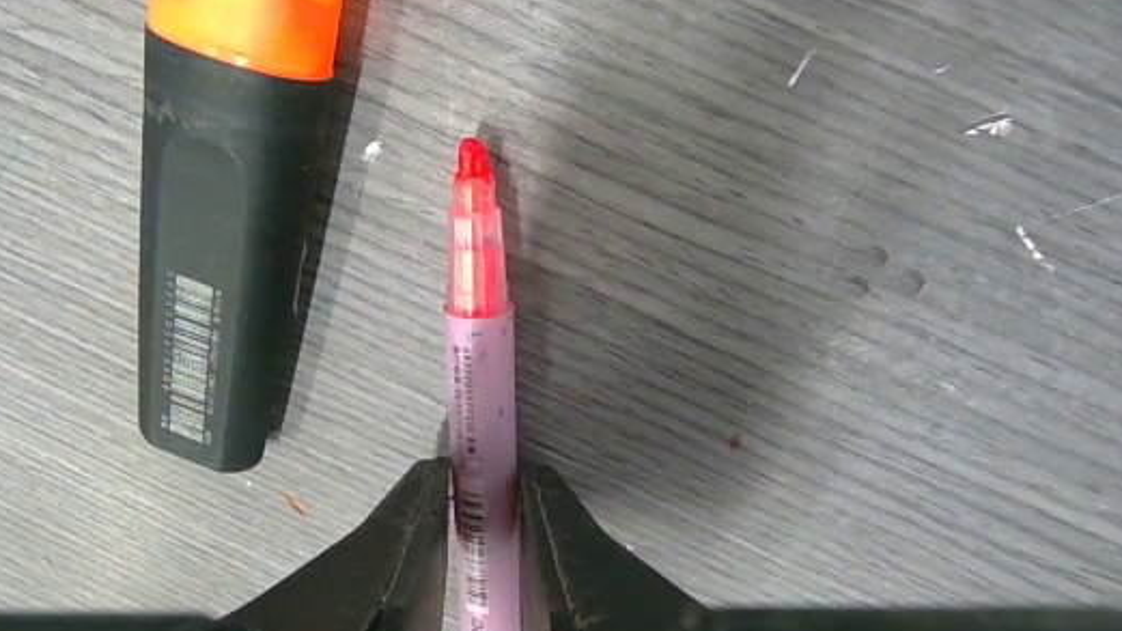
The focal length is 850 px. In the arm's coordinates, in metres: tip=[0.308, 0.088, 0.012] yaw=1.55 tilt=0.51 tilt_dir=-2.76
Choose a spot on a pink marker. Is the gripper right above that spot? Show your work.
Pink marker: at (479, 311)
Spot straight below the gripper: (482, 481)
Error right in the picture ≈ 0.001 m
Error up in the picture ≈ 0.034 m
Picture right, in the arm's axes = (cos(yaw), sin(yaw)) = (cos(1.55), sin(1.55)) = (0.021, 1.000)
Picture up, in the arm's axes = (-sin(yaw), cos(yaw)) = (-1.000, 0.021)
Move = error right · picture right + error up · picture up = 0.001 · (0.021, 1.000) + 0.034 · (-1.000, 0.021) = (-0.034, 0.002) m
Target = tip + move = (0.308, 0.088) + (-0.034, 0.002) = (0.274, 0.090) m
Length of the move = √((-0.034)² + 0.002²) = 0.034 m
Lined up (within 0.02 m)? 0.034 ≥ 0.02, so no
